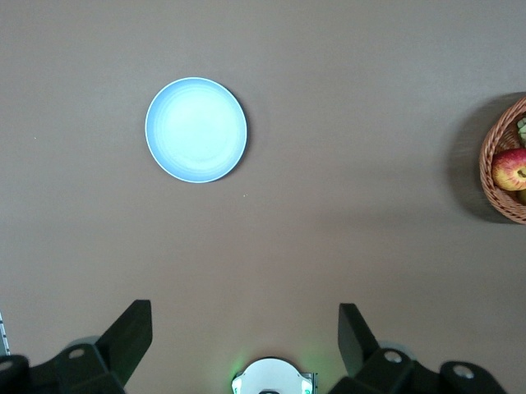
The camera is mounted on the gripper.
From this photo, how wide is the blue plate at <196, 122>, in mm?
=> Somewhere near 197 millimetres.
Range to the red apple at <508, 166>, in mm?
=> 539 millimetres.
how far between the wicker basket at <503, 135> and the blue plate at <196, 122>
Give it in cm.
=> It's about 57.9 centimetres.
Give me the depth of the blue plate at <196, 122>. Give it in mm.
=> Somewhere near 627 millimetres.
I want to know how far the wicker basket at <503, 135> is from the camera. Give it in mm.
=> Looks like 583 millimetres.
